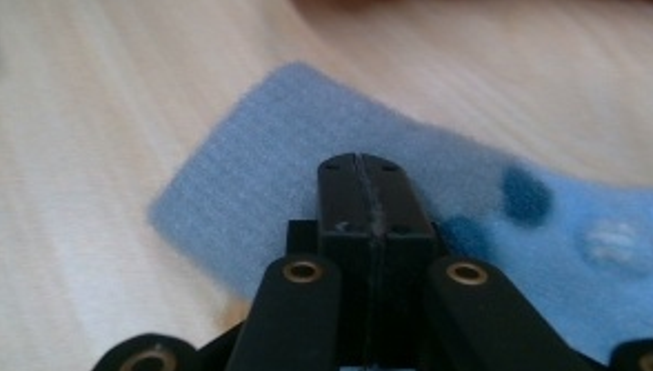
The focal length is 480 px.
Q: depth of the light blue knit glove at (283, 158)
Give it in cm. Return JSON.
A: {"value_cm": 10.4}
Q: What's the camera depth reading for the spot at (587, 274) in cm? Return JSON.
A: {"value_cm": 9.0}
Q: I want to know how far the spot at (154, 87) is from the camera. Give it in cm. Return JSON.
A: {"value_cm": 13.6}
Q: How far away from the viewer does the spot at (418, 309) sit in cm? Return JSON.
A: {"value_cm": 7.5}
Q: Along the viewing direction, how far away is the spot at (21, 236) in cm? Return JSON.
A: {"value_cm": 12.0}
